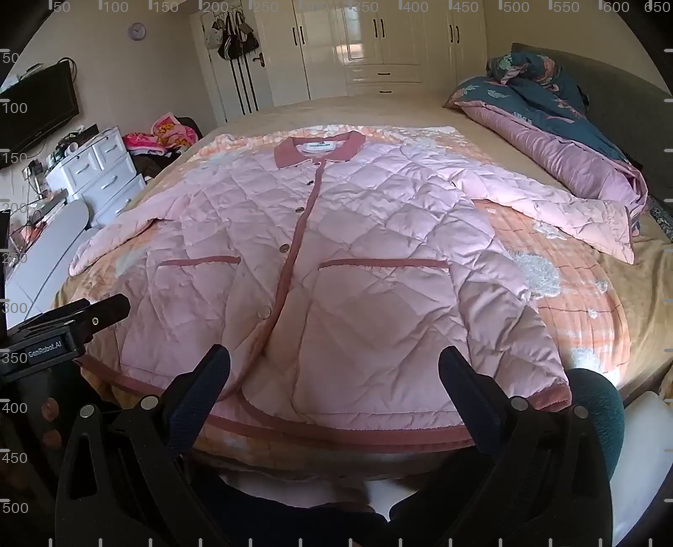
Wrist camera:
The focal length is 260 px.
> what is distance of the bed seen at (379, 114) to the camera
973 millimetres
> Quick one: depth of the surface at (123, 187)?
1186 millimetres
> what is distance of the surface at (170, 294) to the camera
278 millimetres
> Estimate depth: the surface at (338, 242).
321 millimetres
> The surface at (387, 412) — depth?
176 millimetres
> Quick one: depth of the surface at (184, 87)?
2017 millimetres
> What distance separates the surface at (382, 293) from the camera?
248 millimetres
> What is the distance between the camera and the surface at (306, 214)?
383 millimetres
